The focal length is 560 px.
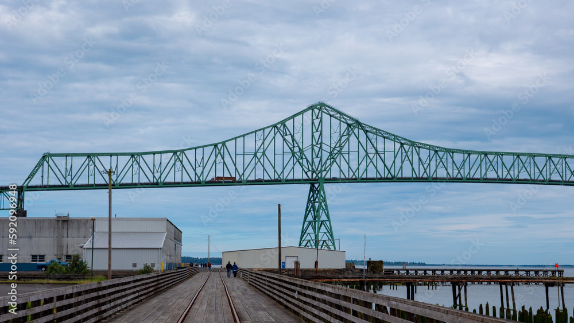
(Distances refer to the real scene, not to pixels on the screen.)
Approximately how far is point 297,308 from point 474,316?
39.4 feet

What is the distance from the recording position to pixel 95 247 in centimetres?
6481

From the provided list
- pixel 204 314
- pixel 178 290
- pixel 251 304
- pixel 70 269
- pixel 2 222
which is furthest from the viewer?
pixel 2 222

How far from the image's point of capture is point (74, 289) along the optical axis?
13.7 metres

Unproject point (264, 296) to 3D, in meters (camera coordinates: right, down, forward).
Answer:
(-1.09, 6.49, 26.91)

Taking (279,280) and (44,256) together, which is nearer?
(279,280)

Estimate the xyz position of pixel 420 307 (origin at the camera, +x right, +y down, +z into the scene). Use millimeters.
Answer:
(1904, 2088, 8016)

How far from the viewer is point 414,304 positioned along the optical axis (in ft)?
27.1

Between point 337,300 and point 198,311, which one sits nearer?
point 337,300

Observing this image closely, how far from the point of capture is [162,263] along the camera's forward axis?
6400 centimetres

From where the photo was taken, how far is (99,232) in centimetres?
6956

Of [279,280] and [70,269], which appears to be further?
[70,269]

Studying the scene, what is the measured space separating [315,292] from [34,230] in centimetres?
6297

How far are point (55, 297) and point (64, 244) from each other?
202ft

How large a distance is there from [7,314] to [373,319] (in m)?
6.55

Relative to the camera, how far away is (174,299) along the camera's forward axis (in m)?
24.8

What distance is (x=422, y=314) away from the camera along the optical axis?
25.9ft

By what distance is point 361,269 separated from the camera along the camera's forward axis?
72000 mm

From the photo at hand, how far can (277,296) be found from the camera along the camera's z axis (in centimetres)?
2355

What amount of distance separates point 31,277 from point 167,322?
35194mm

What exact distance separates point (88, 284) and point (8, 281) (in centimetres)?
3213

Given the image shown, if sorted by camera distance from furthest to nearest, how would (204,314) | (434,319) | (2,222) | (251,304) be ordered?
(2,222) > (251,304) > (204,314) > (434,319)

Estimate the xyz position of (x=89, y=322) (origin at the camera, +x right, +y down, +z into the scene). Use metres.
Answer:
(-5.14, 4.18, 14.61)
